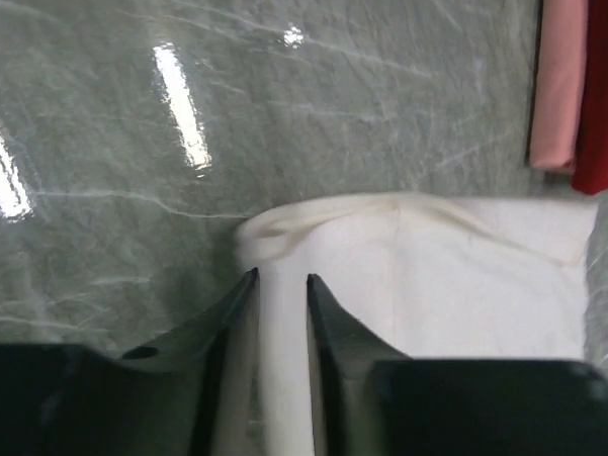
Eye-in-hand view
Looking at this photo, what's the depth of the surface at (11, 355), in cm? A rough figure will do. Depth: 3 centimetres.
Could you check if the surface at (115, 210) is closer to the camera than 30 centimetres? Yes.
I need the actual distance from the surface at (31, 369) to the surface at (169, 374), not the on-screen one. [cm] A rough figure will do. Estimated: 3 centimetres.
